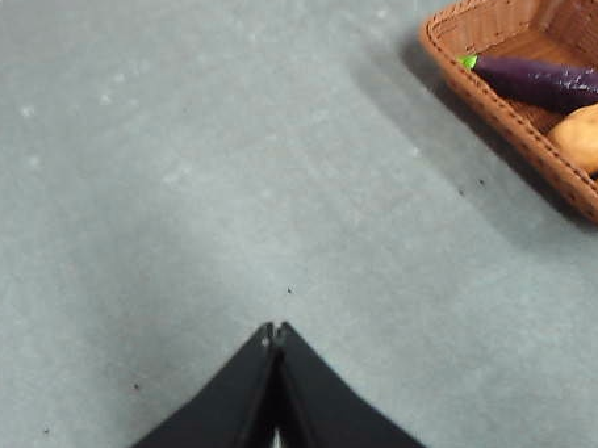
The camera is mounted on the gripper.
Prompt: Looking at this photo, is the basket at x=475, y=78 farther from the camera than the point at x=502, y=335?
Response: Yep

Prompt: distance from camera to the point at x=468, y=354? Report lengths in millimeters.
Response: 485 mm

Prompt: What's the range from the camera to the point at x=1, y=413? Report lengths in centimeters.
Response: 45.7 cm

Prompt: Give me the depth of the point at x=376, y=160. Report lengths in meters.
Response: 0.587 m

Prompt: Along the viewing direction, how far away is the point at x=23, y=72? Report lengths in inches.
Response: 25.6 in

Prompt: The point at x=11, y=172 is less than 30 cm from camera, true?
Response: Nope

